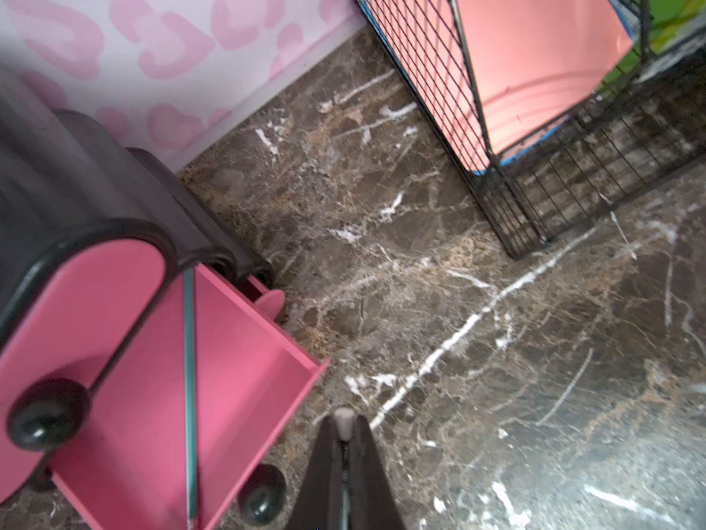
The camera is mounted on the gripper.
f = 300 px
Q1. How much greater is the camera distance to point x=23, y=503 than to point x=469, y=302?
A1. 0.083 m.

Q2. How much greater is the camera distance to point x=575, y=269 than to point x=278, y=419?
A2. 0.061 m.

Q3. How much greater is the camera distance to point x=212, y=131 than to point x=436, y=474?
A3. 0.105 m.

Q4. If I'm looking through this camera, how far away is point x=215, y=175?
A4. 0.331 m.

